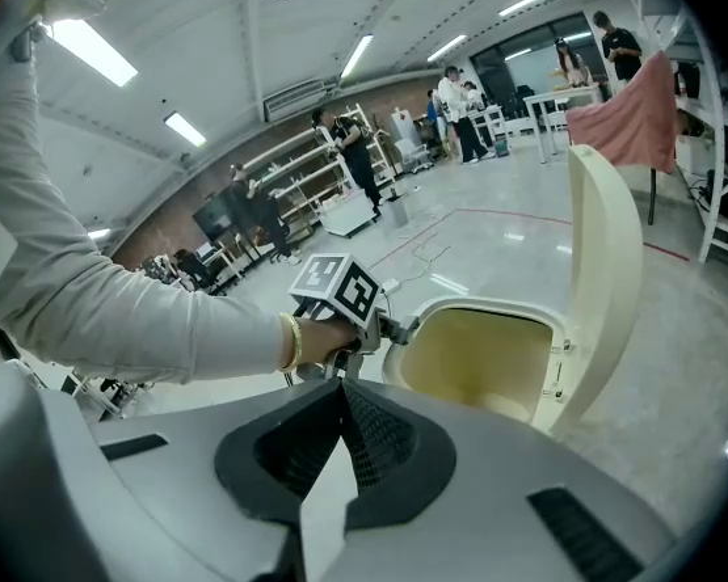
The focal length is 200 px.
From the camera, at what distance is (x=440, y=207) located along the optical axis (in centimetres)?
179.9

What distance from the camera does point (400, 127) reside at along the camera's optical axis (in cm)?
372.2

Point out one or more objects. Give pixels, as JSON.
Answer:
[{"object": "open bin", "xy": [474, 345]}]

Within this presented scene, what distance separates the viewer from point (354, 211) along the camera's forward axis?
217.6 cm

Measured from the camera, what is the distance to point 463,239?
1215mm

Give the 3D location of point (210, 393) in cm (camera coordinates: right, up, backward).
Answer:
(-105.1, -73.5, -107.1)

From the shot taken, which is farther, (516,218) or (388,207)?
(388,207)

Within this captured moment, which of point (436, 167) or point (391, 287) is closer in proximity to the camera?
point (391, 287)

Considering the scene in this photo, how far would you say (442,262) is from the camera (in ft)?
3.71

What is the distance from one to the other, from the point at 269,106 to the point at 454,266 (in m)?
4.20

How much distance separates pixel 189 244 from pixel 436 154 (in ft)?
20.28

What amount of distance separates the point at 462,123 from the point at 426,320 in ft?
12.19

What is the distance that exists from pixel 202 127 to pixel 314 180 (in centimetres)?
236.2

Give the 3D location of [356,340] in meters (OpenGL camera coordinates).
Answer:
(-0.009, -0.062, -0.245)

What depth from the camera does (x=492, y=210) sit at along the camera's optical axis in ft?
4.36

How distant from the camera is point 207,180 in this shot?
3107 millimetres

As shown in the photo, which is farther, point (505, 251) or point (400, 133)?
point (400, 133)

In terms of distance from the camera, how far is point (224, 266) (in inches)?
149.55
